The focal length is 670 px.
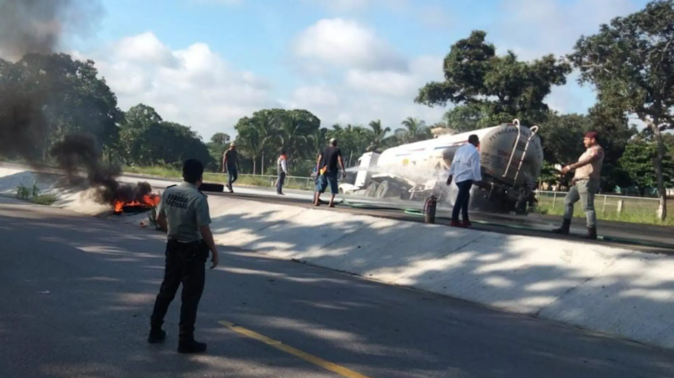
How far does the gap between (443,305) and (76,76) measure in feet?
50.9

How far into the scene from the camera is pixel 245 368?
4.91 metres

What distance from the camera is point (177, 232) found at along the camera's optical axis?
5273 mm

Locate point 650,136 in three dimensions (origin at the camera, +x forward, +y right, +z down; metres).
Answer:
(33.38, 15.61, -2.61)

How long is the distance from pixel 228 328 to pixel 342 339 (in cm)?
105

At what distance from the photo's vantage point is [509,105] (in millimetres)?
42719

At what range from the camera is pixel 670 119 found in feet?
92.7

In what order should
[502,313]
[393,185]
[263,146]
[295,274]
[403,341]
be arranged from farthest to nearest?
[263,146], [393,185], [295,274], [502,313], [403,341]

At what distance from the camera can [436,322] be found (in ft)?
22.2

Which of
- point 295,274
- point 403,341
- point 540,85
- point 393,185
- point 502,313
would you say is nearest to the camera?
point 403,341

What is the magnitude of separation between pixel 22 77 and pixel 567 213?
14265mm

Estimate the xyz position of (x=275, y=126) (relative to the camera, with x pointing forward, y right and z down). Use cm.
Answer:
(7556, -690, -708)

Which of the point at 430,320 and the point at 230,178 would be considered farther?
the point at 230,178

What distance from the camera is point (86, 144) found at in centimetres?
1972

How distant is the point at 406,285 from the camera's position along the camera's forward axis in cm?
910

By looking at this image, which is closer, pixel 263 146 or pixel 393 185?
pixel 393 185

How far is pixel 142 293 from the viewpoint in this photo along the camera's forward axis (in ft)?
24.3

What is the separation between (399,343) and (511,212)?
15.9 metres

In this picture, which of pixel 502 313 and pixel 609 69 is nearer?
pixel 502 313

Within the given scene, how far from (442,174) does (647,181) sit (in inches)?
1489

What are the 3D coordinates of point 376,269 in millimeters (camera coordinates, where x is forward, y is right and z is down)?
(9875, 577, 1181)

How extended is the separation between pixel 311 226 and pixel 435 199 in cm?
235

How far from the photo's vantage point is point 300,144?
7544cm
